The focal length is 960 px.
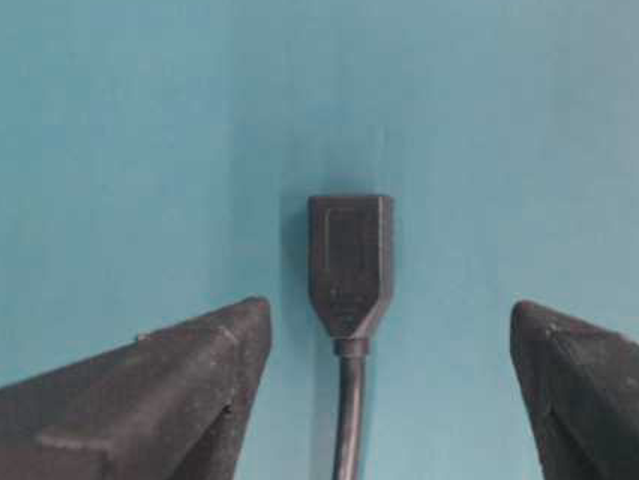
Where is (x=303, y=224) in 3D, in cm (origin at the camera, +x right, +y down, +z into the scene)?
(-0.3, -0.3, 21.2)

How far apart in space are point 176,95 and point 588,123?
9.1cm

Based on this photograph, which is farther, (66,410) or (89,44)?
(89,44)

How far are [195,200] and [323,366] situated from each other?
0.153 ft

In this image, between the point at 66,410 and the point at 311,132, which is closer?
the point at 66,410

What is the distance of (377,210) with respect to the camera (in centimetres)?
19.8

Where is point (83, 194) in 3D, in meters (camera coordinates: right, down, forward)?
(-0.052, -0.010, 0.215)

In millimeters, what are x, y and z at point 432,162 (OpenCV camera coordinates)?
(25, -17, 210)

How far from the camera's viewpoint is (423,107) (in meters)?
0.210

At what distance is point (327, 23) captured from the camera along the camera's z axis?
0.211 metres

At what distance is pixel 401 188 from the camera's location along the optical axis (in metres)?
0.210

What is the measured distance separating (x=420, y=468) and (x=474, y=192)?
0.062m

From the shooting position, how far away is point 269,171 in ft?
0.696

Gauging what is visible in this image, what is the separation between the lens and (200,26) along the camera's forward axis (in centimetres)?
21.3

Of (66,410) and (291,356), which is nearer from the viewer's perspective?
(66,410)

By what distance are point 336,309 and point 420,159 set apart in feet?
0.126

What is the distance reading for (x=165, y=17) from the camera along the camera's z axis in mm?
213

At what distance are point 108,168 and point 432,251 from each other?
0.243ft

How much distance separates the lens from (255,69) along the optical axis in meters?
0.212

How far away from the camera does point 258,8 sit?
0.212m

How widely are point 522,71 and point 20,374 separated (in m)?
0.131
